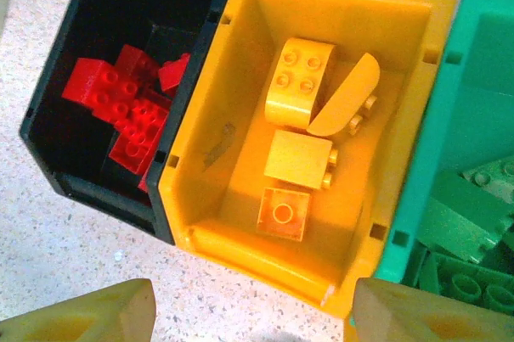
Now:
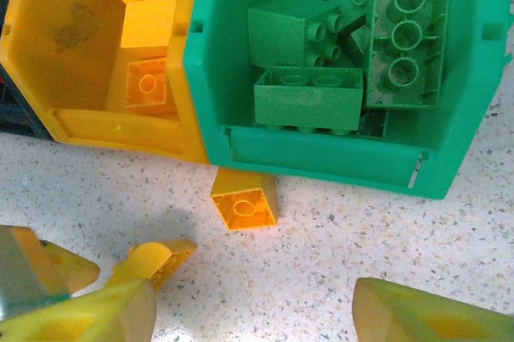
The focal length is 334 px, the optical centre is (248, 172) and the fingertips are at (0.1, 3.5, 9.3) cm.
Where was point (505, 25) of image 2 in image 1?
out of view
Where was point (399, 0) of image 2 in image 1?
out of view
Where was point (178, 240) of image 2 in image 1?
out of view
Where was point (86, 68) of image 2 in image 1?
[216, 178]
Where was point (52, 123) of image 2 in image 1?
[183, 238]
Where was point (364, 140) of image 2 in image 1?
out of view
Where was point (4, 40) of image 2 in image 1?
[170, 172]
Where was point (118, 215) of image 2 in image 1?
[219, 320]
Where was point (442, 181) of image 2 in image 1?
out of view
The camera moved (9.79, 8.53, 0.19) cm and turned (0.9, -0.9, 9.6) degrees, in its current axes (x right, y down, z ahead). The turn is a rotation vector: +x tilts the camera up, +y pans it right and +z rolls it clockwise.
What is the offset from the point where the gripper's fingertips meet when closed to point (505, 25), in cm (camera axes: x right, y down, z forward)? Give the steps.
Match in image 1: out of view, so can't triangulate
Depth by eye ≈ 11.1 cm
Right of the camera = (x − centre x) × depth / focal length = (505 − 248) × 11.1 / 334 = 8.5 cm
Down from the camera = (y − centre y) × depth / focal length = (25 − 172) × 11.1 / 334 = -4.9 cm
From the fingertips = (right, down, depth) − fingertips = (8.5, -4.9, 11.1) − (0.1, 3.5, 9.3) = (8.4, -8.4, 1.8) cm
Is that point where the fingertips would close? no
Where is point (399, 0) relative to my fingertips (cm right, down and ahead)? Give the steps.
Match in image 1: out of view, so can't triangulate
Depth by eye ≈ 14.9 cm
Right of the camera = (x − centre x) × depth / focal length = (399 − 248) × 14.9 / 334 = 6.7 cm
Down from the camera = (y − centre y) × depth / focal length = (0 − 172) × 14.9 / 334 = -7.7 cm
From the fingertips = (right, down, depth) − fingertips = (6.7, -7.7, 14.9) − (0.1, 3.5, 9.3) = (6.6, -11.2, 5.6) cm
Is that point where the fingertips would close? no
